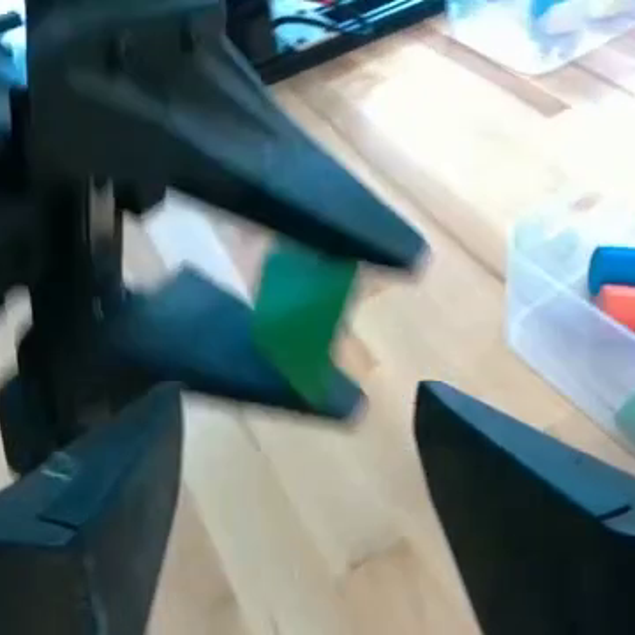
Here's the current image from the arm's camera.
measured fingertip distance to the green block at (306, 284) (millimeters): 29
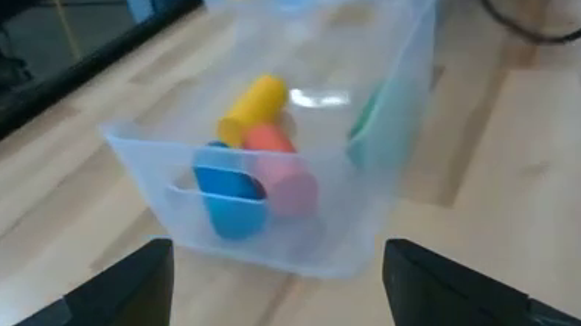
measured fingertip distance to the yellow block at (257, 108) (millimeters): 232
